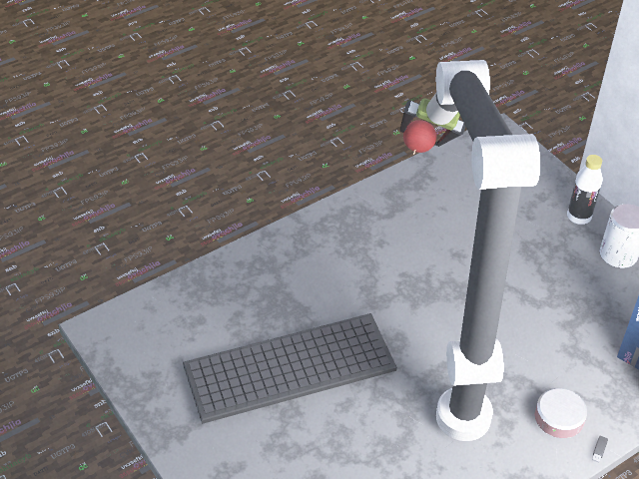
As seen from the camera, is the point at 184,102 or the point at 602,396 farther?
the point at 184,102

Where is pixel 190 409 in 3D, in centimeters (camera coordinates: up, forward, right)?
(-29.4, 195.0, -22.3)

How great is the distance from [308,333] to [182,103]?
1.98 metres

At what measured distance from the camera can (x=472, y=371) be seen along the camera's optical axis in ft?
5.88

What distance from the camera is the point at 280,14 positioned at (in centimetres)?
422.1

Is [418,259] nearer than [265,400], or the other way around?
[265,400]

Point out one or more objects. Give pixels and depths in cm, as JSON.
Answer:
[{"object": "keyboard", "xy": [288, 367], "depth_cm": 199.3}, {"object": "can", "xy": [621, 237], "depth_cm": 212.6}]

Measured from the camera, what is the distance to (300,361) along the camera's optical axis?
6.582ft

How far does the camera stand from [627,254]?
2.16 m

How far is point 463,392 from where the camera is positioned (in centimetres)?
184.9

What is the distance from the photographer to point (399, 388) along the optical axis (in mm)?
1988

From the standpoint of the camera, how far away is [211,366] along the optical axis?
199.5 centimetres

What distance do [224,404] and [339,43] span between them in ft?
7.87

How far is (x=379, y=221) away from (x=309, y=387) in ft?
1.44

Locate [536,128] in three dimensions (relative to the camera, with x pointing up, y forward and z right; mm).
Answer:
(376, 3815, 734)

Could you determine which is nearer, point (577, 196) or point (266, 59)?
point (577, 196)

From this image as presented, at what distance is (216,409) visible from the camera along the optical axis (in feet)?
6.33

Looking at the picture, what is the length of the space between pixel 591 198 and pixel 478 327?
0.60 m
